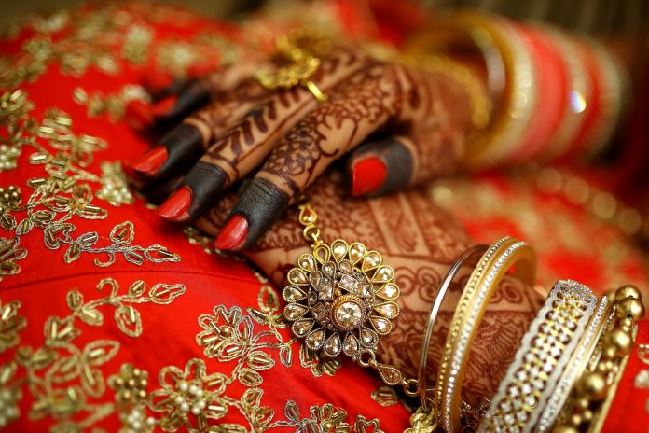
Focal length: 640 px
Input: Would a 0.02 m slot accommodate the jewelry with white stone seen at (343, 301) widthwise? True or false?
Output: False.
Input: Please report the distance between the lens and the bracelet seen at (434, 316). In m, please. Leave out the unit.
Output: 0.222
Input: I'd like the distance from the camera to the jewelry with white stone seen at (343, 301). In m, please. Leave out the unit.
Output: 0.226
